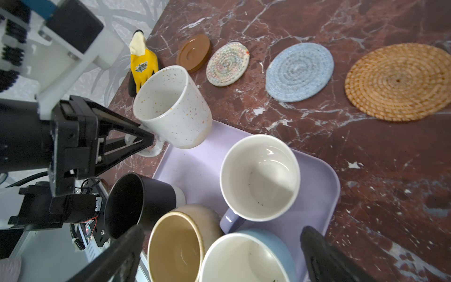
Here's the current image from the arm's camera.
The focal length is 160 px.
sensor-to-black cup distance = 28.0 centimeters.
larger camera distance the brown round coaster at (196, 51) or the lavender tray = The brown round coaster.
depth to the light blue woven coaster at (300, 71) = 27.1 centimeters.
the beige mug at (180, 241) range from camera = 23.3 centimeters.
